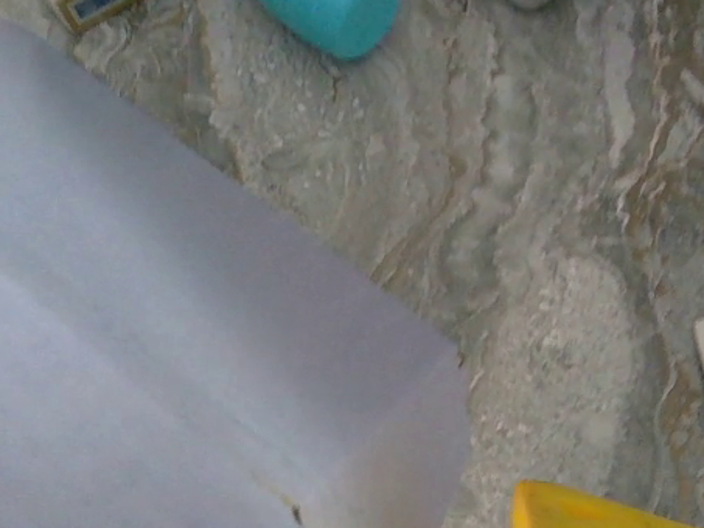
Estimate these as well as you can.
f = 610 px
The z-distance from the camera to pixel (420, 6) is 273 millimeters.
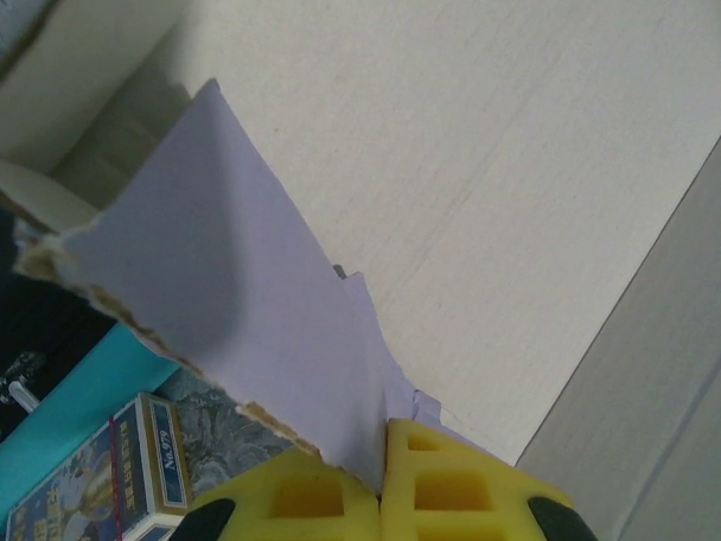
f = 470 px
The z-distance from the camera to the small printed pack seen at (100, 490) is 190 millimeters.
